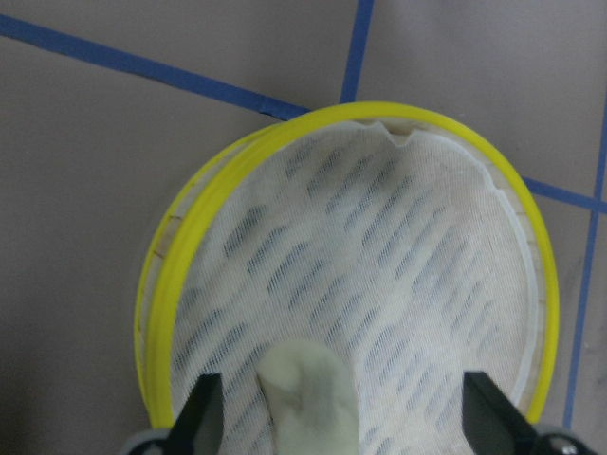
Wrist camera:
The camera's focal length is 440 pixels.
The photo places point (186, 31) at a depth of 222mm.
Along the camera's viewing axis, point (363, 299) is 237mm out.
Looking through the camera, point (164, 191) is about 220mm away.
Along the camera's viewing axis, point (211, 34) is 227mm out.
